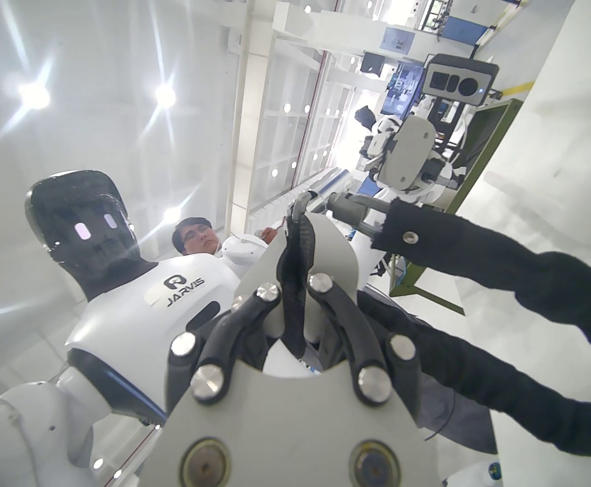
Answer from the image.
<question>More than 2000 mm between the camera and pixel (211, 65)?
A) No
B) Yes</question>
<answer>B) Yes</answer>
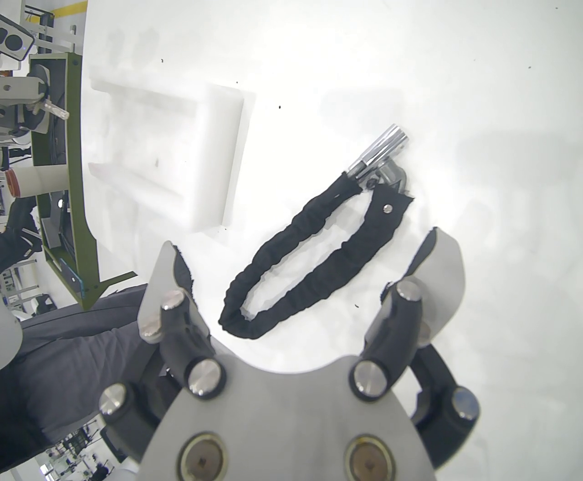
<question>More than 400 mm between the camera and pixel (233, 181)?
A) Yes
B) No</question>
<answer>B) No</answer>
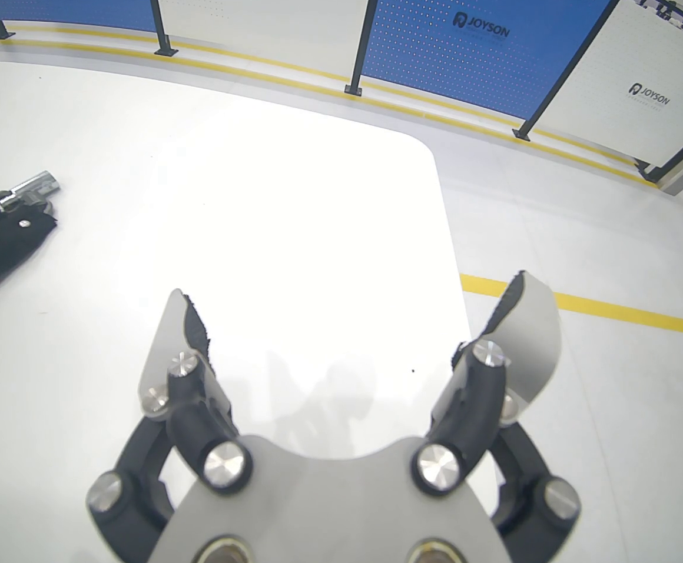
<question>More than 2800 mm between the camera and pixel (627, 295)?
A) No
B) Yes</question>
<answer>A) No</answer>
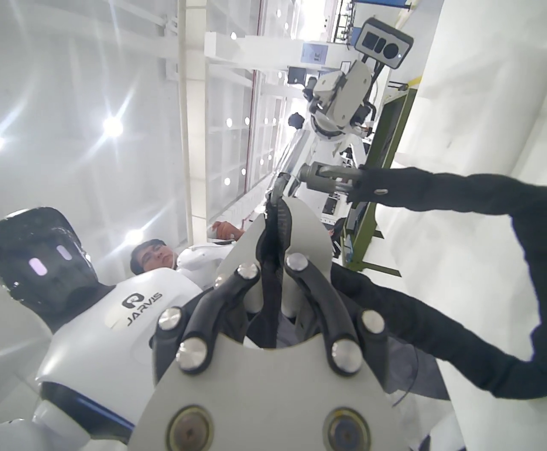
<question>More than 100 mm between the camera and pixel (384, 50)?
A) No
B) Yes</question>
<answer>B) Yes</answer>
